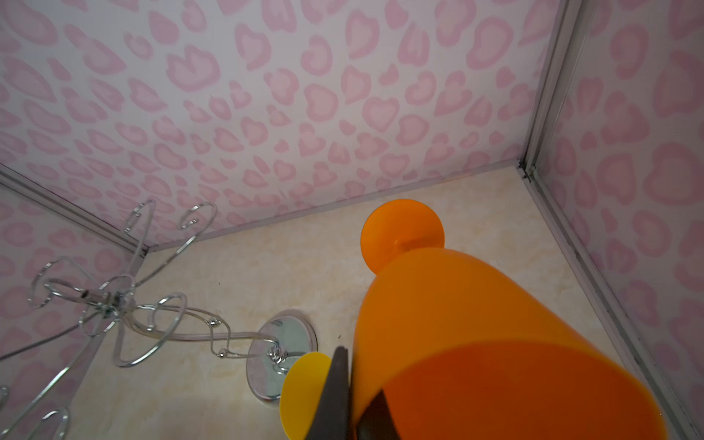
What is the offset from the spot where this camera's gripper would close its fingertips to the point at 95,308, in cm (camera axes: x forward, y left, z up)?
(13.4, 23.6, -2.6)

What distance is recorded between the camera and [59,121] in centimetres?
51.2

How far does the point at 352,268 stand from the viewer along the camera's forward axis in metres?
0.539

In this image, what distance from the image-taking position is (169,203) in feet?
2.295

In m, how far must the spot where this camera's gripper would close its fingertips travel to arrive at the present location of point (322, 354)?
0.238

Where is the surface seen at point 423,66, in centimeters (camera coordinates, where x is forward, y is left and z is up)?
(43.1, -12.9, 25.5)

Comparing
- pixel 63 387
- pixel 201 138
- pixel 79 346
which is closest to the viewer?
pixel 201 138

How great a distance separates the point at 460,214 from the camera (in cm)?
52.5

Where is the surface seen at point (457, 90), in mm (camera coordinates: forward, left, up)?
(459, -202, 230)

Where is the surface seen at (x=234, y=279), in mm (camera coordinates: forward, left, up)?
(636, 298, -141)

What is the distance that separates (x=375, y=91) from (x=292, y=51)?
0.157 meters

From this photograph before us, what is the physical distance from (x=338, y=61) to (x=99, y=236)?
89.3cm

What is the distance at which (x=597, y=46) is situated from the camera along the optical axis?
0.354 meters

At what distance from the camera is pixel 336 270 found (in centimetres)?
55.1

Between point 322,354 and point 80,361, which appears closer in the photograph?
point 322,354

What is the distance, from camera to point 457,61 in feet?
1.391

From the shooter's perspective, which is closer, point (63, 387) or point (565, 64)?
point (565, 64)

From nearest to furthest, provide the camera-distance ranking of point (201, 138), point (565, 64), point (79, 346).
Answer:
point (565, 64) < point (201, 138) < point (79, 346)

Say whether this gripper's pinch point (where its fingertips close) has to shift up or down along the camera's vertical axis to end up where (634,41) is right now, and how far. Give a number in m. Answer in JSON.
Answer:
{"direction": "up", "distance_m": 0.260}

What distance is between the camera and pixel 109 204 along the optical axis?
0.704 m

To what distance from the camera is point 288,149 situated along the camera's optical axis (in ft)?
1.848

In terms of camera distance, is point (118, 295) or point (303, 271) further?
point (303, 271)

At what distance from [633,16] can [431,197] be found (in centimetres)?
36.4

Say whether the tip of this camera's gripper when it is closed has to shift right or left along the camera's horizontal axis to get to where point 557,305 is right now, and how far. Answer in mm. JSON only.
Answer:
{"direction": "right", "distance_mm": 328}

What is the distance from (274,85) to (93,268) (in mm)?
793

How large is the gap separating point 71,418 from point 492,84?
1136 millimetres

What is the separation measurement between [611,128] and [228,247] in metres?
0.836
